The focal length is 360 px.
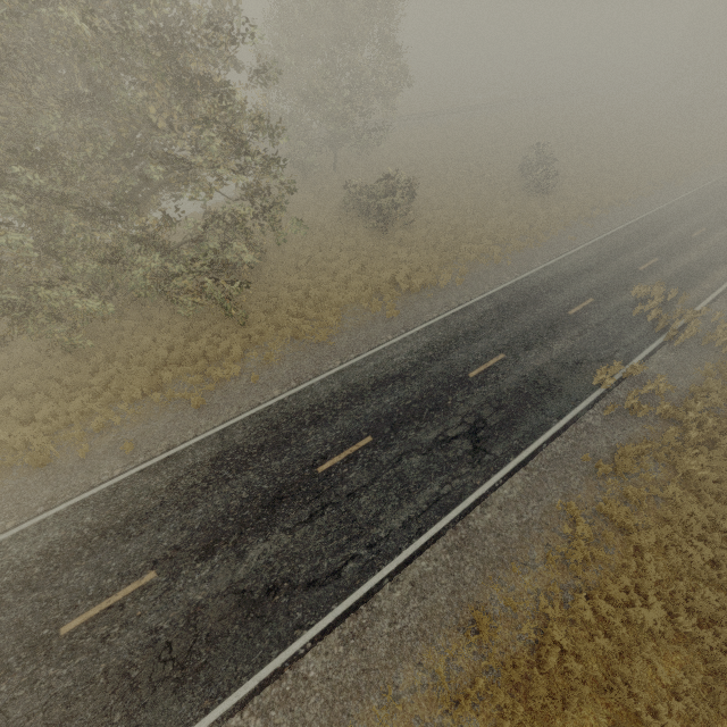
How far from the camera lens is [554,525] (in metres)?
11.3

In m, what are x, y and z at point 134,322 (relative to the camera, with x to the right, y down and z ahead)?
(-10.75, -1.95, 17.08)

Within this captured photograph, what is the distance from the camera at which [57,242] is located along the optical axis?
41.2 feet

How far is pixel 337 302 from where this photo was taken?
19.0m

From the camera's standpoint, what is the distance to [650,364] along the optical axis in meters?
16.4

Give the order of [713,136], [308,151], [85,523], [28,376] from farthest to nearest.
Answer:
[713,136], [308,151], [28,376], [85,523]

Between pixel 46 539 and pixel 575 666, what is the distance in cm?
1470

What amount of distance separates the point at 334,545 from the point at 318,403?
5249 mm

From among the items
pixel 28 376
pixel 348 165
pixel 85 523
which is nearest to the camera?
pixel 85 523

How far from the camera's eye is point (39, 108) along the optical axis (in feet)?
35.5

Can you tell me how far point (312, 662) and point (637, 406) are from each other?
45.8 feet

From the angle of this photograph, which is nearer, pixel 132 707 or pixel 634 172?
pixel 132 707

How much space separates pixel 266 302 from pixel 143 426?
857 centimetres

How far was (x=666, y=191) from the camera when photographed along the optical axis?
3114 centimetres

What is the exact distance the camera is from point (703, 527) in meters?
11.5

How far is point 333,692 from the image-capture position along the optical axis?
8.53 m

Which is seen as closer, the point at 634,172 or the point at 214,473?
the point at 214,473

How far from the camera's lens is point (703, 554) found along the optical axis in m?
10.9

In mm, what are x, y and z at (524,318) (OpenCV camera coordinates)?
(7987, -2230, 18062)

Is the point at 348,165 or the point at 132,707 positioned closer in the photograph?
the point at 132,707
